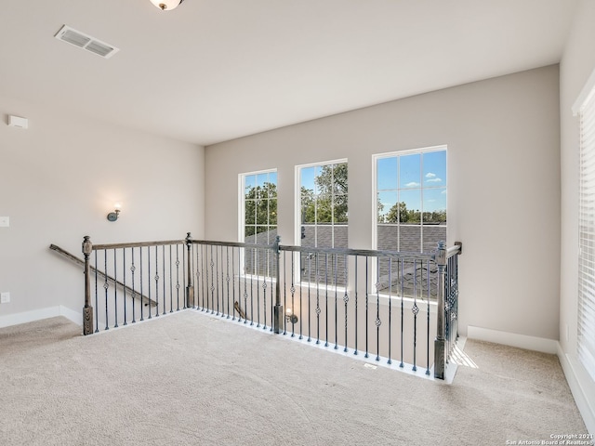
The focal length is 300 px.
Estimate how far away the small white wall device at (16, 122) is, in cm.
367.6
